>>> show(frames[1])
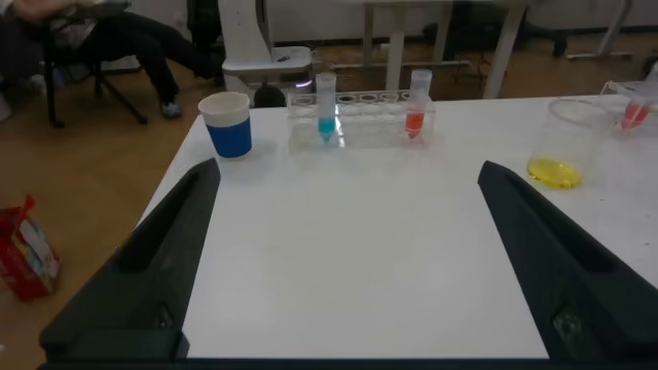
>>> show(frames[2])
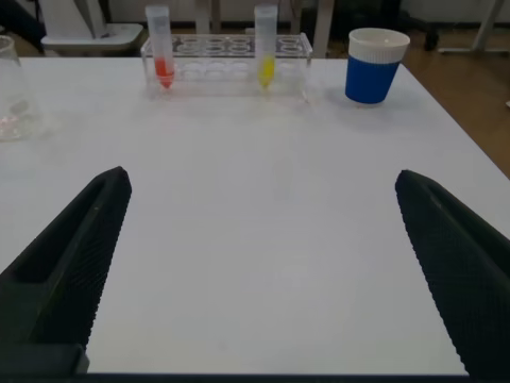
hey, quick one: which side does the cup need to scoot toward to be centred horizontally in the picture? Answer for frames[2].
left
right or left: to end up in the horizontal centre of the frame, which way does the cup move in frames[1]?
right
